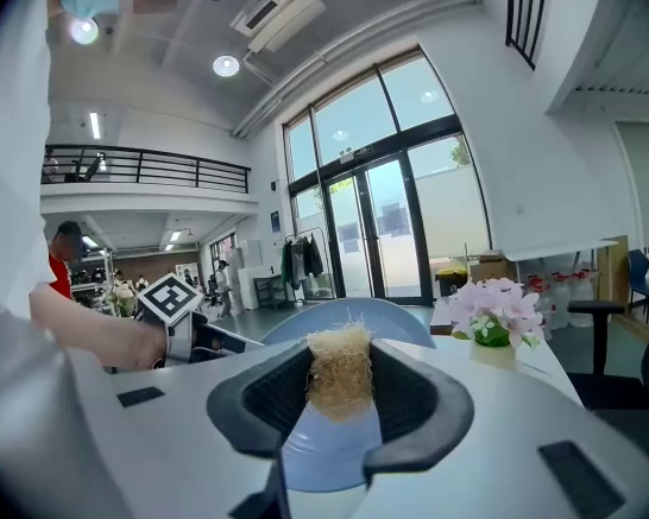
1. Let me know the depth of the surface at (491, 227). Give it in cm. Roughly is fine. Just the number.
163
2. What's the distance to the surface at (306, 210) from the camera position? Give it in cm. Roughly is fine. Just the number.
367
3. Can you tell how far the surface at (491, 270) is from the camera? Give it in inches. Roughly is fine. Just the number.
55
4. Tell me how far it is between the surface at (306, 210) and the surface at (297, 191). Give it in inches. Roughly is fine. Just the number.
19
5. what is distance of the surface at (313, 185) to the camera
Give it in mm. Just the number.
3418
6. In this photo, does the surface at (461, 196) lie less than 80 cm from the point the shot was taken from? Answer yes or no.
No.
